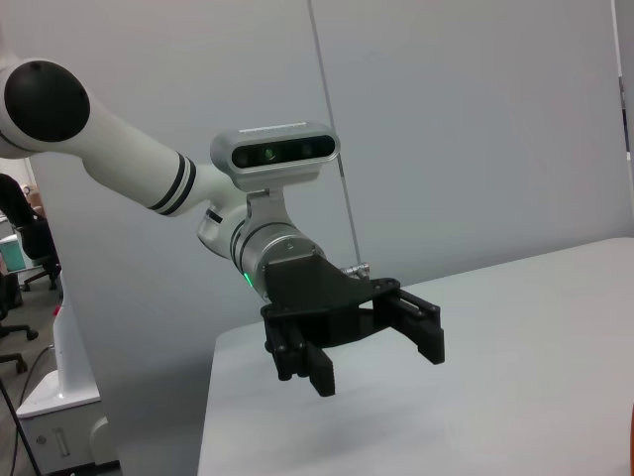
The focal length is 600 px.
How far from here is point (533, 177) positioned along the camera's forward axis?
0.871 metres

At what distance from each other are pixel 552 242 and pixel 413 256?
20.7 centimetres

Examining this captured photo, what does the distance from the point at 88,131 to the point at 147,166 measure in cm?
5.7

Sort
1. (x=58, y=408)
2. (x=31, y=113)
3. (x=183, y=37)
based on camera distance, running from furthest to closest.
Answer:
(x=58, y=408) → (x=183, y=37) → (x=31, y=113)

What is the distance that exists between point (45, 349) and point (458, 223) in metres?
2.259

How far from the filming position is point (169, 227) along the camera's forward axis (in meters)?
0.833

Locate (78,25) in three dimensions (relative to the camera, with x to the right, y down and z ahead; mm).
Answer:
(-311, -272, 770)

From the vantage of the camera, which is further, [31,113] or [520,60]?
[520,60]

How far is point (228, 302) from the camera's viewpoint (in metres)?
0.866

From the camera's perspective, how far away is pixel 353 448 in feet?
1.656

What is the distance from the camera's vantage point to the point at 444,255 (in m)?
0.892

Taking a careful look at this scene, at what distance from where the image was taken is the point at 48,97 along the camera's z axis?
0.449 m

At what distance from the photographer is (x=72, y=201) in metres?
0.815

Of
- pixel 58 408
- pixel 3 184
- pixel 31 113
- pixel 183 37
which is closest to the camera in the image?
pixel 31 113

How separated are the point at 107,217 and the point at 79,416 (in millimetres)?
843

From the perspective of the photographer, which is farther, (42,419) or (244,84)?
(42,419)

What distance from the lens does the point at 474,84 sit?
83.6cm

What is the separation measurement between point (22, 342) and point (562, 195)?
2.595m

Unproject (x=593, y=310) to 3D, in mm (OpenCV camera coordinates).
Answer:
(299, 79, 670)

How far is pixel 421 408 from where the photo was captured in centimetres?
54.5

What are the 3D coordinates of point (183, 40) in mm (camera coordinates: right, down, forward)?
(-182, -258, 784)

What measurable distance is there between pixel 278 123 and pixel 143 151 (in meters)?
0.326

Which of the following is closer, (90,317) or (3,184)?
(90,317)
